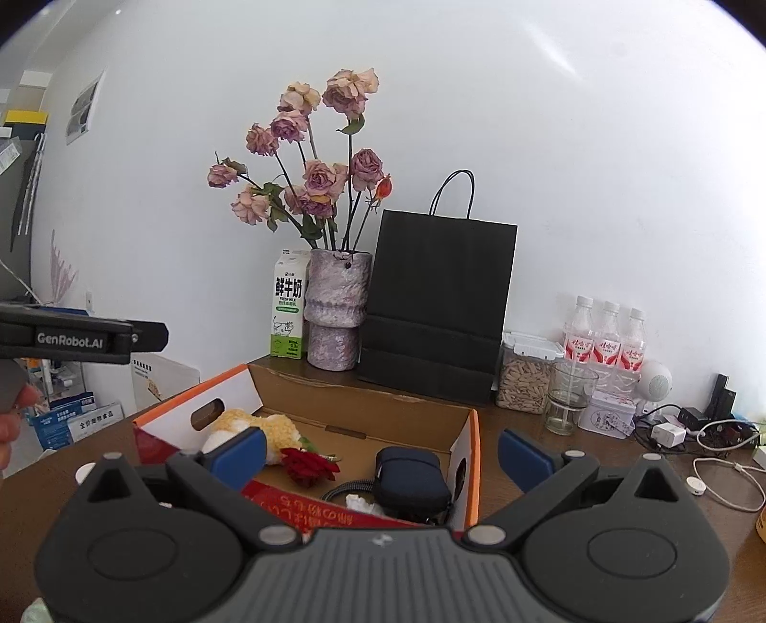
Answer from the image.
Query: Along whichever side is longest, how long is the vase @ x=339, y=275? Report lengths in cm. A rough figure will do. Return JSON.
Result: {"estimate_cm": 24}
Query: What would you say the width of the vase @ x=339, y=275 is? Report lengths in cm. A rough figure will do. Return JSON.
Result: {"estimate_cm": 12}
Query: depth of the black paper bag @ x=432, y=329
Report lengths in cm. A rough figure will do. Return JSON.
Result: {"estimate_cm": 64}
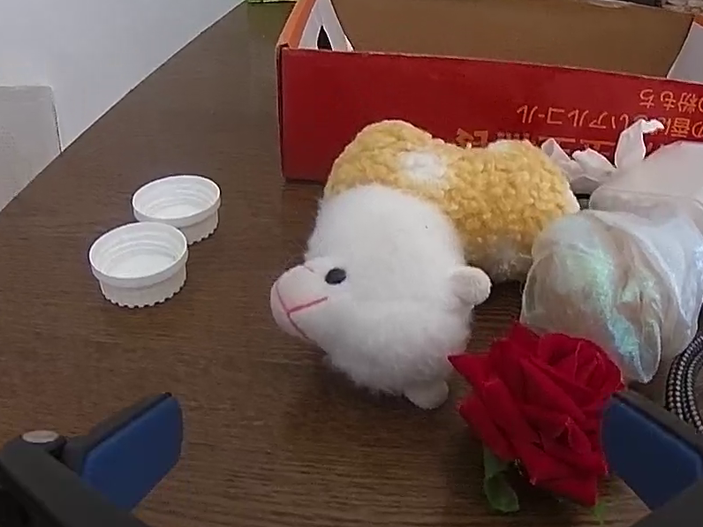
Query: What would you say the width of the plush @ x=386, y=290 is? Report lengths in cm. A rough figure will do. Return JSON.
Result: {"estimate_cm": 6}
Query: depth of the red rose @ x=538, y=398
Report lengths in cm. A rough figure will do. Return JSON.
Result: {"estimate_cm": 17}
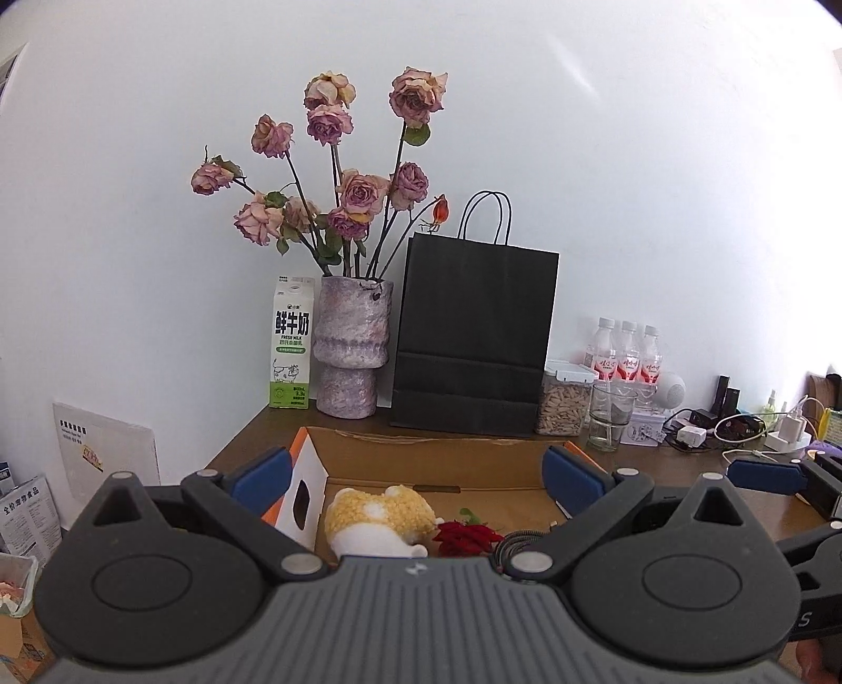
Query: depth of the black paper bag @ x=478, y=302
Report lengths in cm. A rough figure will do. Return JSON.
Result: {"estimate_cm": 65}
